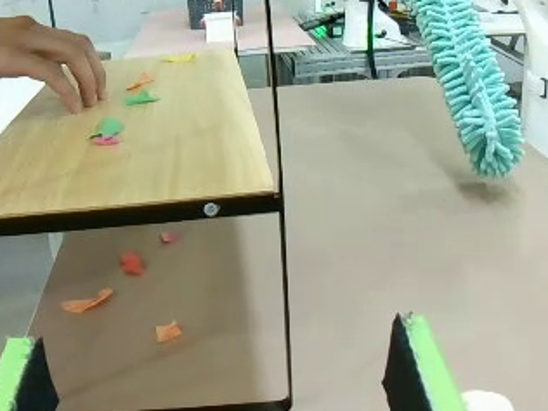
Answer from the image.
Out of point [240, 262] and point [191, 189], closest to the camera is point [191, 189].
The distance from the camera to point [498, 160] is 27 inches.
Measured from the camera, point [222, 205] is 13 inches away.
Judging by eye, point [450, 2] is 28 inches from the camera.
From the viewpoint of this photo, point [420, 87] is 43 inches away.
